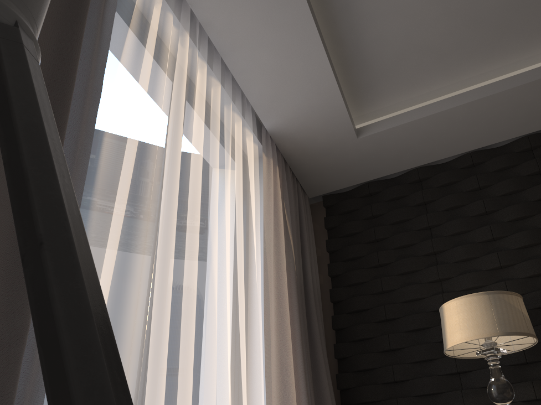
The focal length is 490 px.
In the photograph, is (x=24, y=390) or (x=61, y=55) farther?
(x=61, y=55)

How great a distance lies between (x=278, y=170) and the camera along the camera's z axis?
3.36 metres

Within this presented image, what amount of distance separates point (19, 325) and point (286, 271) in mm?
2089

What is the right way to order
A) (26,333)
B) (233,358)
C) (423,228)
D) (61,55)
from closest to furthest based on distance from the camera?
(26,333) < (61,55) < (233,358) < (423,228)

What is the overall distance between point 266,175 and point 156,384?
1737mm

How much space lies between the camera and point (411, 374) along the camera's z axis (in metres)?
3.00

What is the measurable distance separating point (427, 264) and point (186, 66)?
6.77 ft

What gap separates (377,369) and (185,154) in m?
1.95

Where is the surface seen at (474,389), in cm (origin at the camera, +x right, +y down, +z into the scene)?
(120, 110, 277)

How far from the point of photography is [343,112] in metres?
3.07

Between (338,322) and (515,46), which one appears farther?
(338,322)

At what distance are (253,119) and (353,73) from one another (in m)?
0.70

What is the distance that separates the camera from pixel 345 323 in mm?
3379

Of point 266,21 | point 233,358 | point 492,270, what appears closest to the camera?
point 233,358

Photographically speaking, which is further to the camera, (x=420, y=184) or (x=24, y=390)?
(x=420, y=184)

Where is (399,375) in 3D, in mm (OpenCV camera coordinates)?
(814, 1098, 3019)

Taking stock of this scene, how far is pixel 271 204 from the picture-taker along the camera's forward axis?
9.83 feet

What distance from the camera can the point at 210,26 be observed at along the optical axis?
8.24ft

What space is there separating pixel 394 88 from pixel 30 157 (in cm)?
310

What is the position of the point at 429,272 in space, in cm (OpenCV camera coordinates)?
(108, 47, 321)

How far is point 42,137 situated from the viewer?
0.96ft

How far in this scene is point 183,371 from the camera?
1.72m

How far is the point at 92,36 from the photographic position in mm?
1545
